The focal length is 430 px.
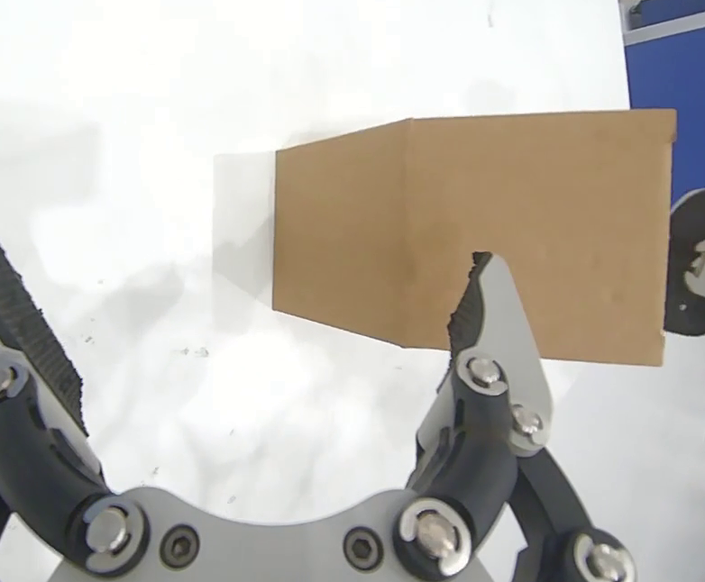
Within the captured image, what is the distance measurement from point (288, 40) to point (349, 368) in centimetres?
18.1

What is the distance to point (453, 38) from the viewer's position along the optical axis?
0.295m

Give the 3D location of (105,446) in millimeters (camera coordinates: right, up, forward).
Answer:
(-99, -64, 165)

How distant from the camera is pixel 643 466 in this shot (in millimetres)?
3377

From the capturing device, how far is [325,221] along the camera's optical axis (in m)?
0.181

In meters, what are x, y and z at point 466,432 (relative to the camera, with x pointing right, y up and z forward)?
(0.019, -0.024, 0.081)

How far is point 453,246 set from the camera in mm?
145

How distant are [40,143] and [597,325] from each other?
0.197 meters

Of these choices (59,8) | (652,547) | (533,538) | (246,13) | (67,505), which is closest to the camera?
(67,505)

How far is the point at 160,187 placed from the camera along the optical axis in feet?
0.545

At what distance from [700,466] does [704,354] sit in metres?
1.209

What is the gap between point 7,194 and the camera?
0.127 meters

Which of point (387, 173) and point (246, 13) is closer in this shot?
point (387, 173)

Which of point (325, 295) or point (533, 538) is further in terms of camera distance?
point (325, 295)

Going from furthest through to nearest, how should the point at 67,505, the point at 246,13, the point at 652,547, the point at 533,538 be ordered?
the point at 652,547
the point at 246,13
the point at 533,538
the point at 67,505

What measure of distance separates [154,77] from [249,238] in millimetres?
82

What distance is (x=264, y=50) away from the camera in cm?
19.2

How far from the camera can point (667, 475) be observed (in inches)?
153.00

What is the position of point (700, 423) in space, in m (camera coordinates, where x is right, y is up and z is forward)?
(3.198, -1.217, 4.519)

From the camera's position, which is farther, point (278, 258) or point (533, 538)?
point (278, 258)

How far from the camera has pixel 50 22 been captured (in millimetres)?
127

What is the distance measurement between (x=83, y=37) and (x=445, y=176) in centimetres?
14.0

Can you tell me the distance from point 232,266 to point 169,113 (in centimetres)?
7.3
